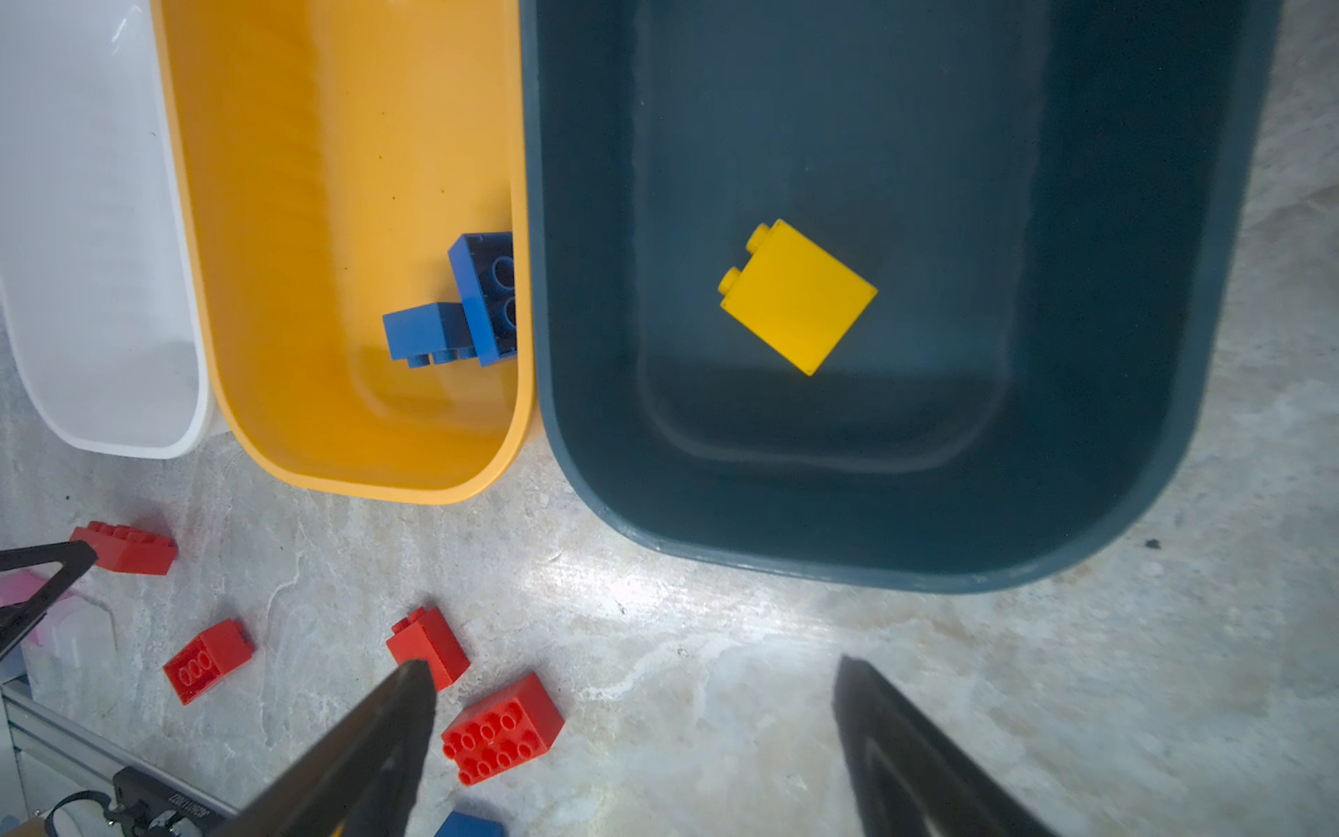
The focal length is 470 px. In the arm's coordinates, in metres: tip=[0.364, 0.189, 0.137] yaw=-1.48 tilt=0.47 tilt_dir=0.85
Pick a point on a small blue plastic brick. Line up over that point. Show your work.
Small blue plastic brick: pixel (481, 251)
Where the gripper would land: (689, 565)
Error right in the picture ≈ -0.092 m
Error up in the picture ≈ 0.099 m
Picture right, in the arm's axes = (cos(yaw), sin(yaw)) = (cos(-1.48), sin(-1.48)) = (0.091, -0.996)
Picture up, in the arm's axes = (-sin(yaw), cos(yaw)) = (0.996, 0.091)
Move = error right × picture right + error up × picture up = -0.092 × (0.091, -0.996) + 0.099 × (0.996, 0.091) = (0.090, 0.101) m
Target = tip + move = (0.364, 0.189) + (0.090, 0.101) = (0.454, 0.290) m
Distance to move = √(0.090² + 0.101²) = 0.135 m
Already lined up (within 0.02 m)? 0.135 ≥ 0.02, so no
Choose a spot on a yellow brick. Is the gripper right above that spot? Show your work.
Yellow brick: pixel (797, 298)
Where the gripper would land: (689, 565)
Error right in the picture ≈ 0.029 m
Error up in the picture ≈ 0.078 m
Picture right, in the arm's axes = (cos(yaw), sin(yaw)) = (cos(-1.48), sin(-1.48)) = (0.091, -0.996)
Picture up, in the arm's axes = (-sin(yaw), cos(yaw)) = (0.996, 0.091)
Move = error right × picture right + error up × picture up = 0.029 × (0.091, -0.996) + 0.078 × (0.996, 0.091) = (0.080, -0.022) m
Target = tip + move = (0.364, 0.189) + (0.080, -0.022) = (0.444, 0.167) m
Distance to move = √(0.080² + (-0.022)²) = 0.083 m
Lined up (within 0.02 m)? 0.083 ≥ 0.02, so no
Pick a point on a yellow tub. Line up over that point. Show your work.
Yellow tub: pixel (346, 109)
Where the gripper would land: (689, 565)
Error right in the picture ≈ -0.188 m
Error up in the picture ≈ 0.175 m
Picture right, in the arm's axes = (cos(yaw), sin(yaw)) = (cos(-1.48), sin(-1.48)) = (0.091, -0.996)
Picture up, in the arm's axes = (-sin(yaw), cos(yaw)) = (0.996, 0.091)
Move = error right × picture right + error up × picture up = -0.188 × (0.091, -0.996) + 0.175 × (0.996, 0.091) = (0.157, 0.203) m
Target = tip + move = (0.364, 0.189) + (0.157, 0.203) = (0.521, 0.392) m
Distance to move = √(0.157² + 0.203²) = 0.257 m
Already lined up (within 0.02 m)? 0.257 ≥ 0.02, so no
